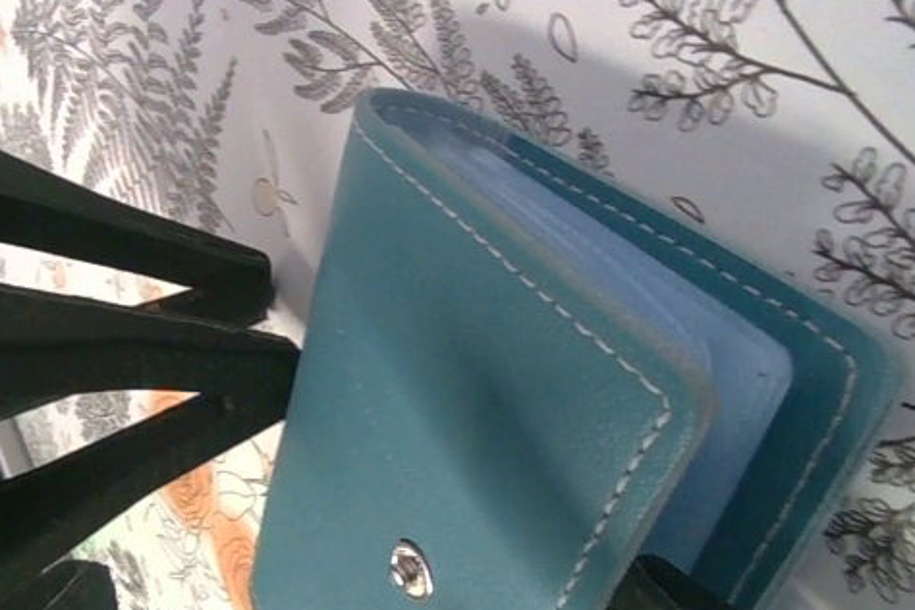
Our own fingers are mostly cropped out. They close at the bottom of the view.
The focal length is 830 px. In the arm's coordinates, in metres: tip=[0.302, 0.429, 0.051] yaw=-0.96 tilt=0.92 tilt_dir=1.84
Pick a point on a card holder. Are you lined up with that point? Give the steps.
Card holder: at (585, 400)
Spot straight below the gripper: (460, 564)
Error right in the picture ≈ 0.019 m
Error up in the picture ≈ 0.026 m
Picture right, in the arm's axes = (cos(yaw), sin(yaw)) = (cos(-0.96), sin(-0.96)) = (0.574, -0.819)
Picture up, in the arm's axes = (-sin(yaw), cos(yaw)) = (0.819, 0.574)
Move = error right × picture right + error up × picture up = 0.019 × (0.574, -0.819) + 0.026 × (0.819, 0.574) = (0.032, -0.001) m
Goal = tip + move = (0.302, 0.429) + (0.032, -0.001) = (0.334, 0.428) m
Length of the move = √(0.032² + (-0.001)²) = 0.032 m
Lined up (within 0.02 m)? 0.032 ≥ 0.02, so no
